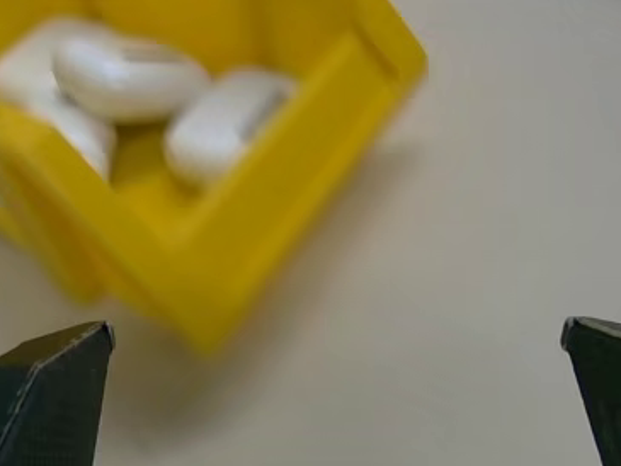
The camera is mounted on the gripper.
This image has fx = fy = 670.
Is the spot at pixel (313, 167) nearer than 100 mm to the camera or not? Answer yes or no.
no

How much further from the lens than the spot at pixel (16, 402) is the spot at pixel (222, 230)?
125 mm

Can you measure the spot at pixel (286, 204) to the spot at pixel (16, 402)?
144 mm

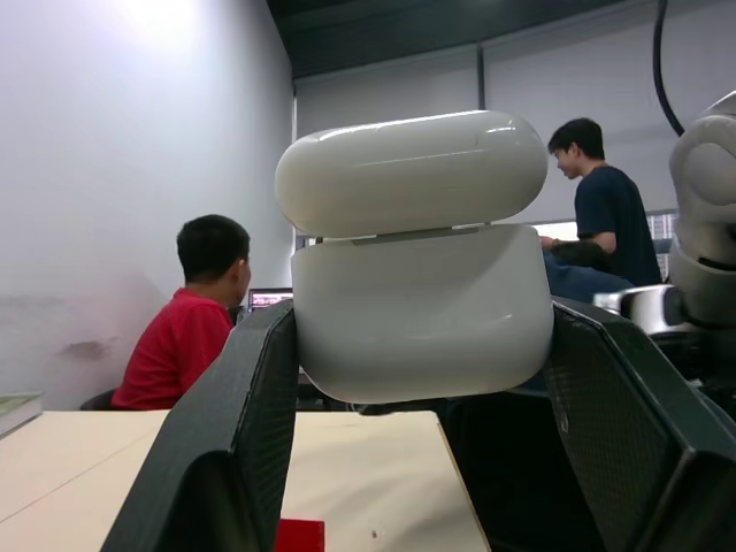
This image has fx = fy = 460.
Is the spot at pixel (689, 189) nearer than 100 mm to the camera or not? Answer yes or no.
no

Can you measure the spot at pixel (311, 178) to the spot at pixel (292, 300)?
27 mm

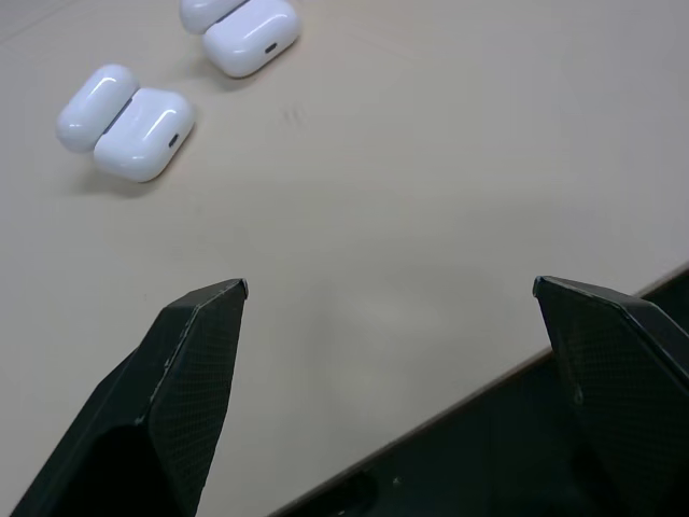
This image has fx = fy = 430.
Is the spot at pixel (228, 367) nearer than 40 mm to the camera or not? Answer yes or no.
no

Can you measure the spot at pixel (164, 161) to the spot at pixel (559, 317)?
202 mm

